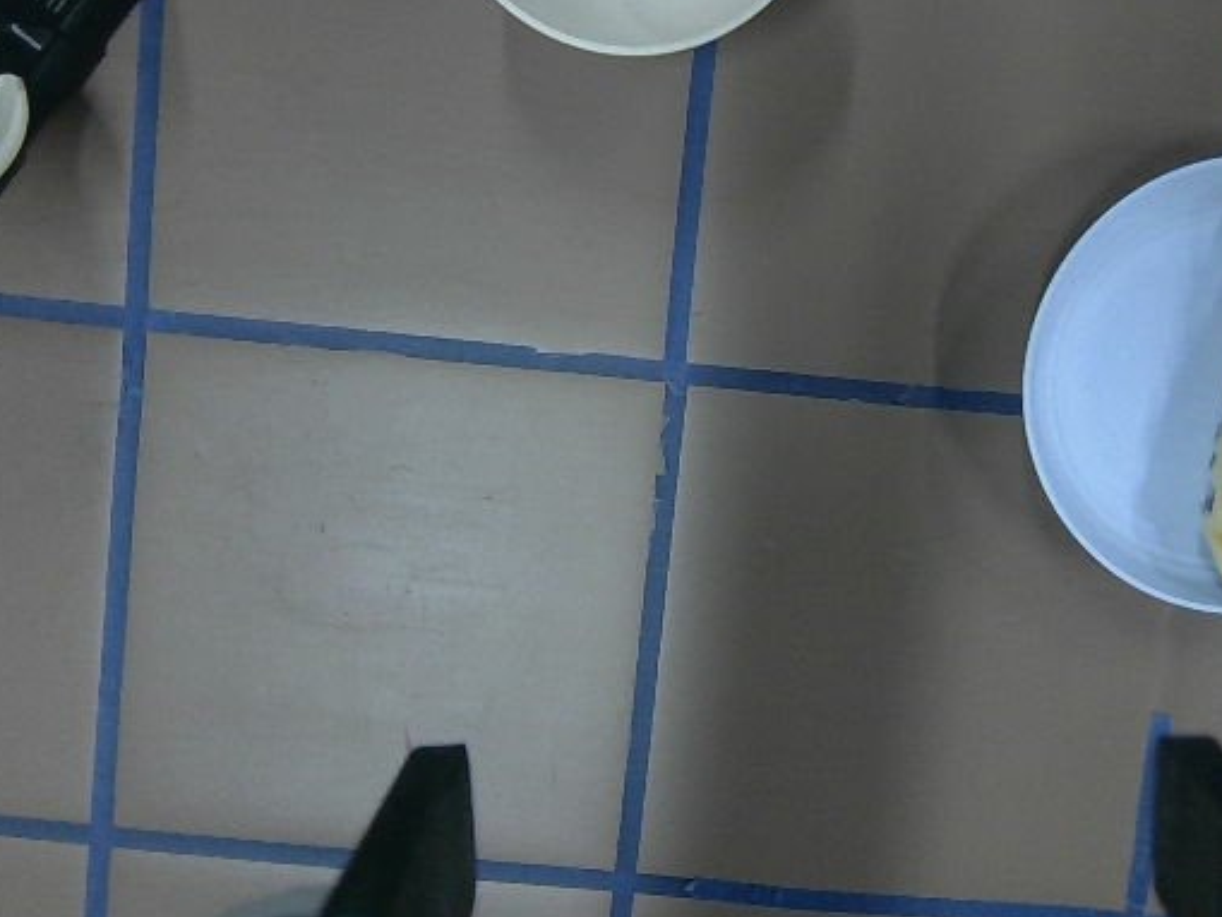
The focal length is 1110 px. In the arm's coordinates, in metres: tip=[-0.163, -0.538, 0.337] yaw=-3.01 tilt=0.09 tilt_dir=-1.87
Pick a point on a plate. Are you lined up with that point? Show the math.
Plate: pixel (1141, 325)
Spot straight below the gripper: (726, 466)
Offset right in the picture ≈ 0.187 m
Offset up in the picture ≈ 0.060 m
Picture right, in the arm's axes = (cos(yaw), sin(yaw)) = (cos(-3.01), sin(-3.01)) = (-0.991, -0.131)
Picture up, in the arm's axes = (-sin(yaw), cos(yaw)) = (0.131, -0.991)
Move = offset right × picture right + offset up × picture up = 0.187 × (-0.991, -0.131) + 0.060 × (0.131, -0.991) = (-0.177, -0.084) m
Goal = tip + move = (-0.163, -0.538) + (-0.177, -0.084) = (-0.340, -0.622) m
Length of the move = √((-0.177)² + (-0.084)²) = 0.196 m
Lined up (within 0.02 m)? 0.196 ≥ 0.02, so no
